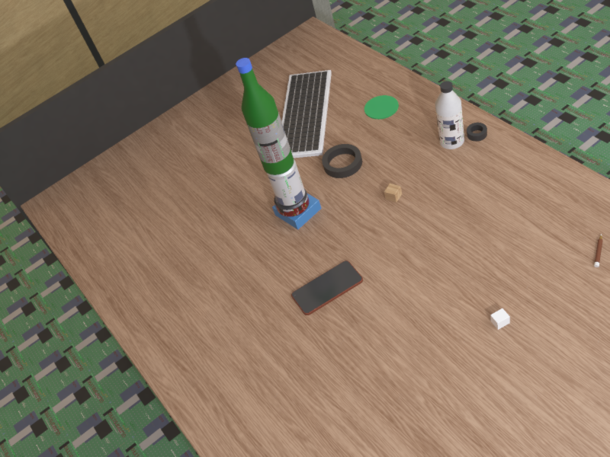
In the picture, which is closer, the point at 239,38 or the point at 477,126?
the point at 477,126

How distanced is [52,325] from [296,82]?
4.787 ft

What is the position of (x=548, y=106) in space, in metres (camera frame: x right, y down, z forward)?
(1.026, -0.515, 3.075)

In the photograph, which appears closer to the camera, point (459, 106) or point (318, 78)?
point (459, 106)

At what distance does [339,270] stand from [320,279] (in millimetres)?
50

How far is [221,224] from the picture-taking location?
1.91 metres

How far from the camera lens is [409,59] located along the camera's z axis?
11.443 ft

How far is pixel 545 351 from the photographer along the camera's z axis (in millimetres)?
1476

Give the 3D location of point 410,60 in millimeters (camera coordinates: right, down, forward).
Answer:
(503, -801, 3479)

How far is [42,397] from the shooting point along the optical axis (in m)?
2.69

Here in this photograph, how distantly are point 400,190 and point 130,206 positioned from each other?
0.76m

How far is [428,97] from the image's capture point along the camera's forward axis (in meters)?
2.05

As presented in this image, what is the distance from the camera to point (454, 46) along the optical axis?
3476 millimetres

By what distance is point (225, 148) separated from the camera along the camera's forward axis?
6.915ft

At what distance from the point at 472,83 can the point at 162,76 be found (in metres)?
1.60

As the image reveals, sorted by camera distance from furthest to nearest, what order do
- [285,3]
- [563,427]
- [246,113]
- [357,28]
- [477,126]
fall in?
[357,28] > [285,3] > [477,126] > [246,113] > [563,427]

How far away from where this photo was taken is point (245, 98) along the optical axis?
62.16 inches
